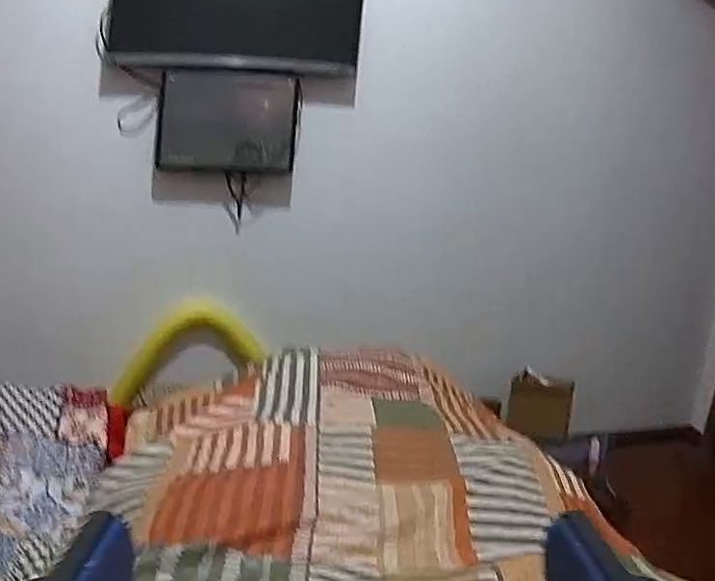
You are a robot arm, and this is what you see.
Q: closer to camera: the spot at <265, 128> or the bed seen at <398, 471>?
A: the bed seen at <398, 471>
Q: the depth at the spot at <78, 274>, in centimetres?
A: around 165 cm
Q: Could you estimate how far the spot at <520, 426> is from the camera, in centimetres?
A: around 180 cm
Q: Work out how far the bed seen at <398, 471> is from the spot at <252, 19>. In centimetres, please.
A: around 135 cm
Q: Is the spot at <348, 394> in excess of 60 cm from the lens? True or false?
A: true
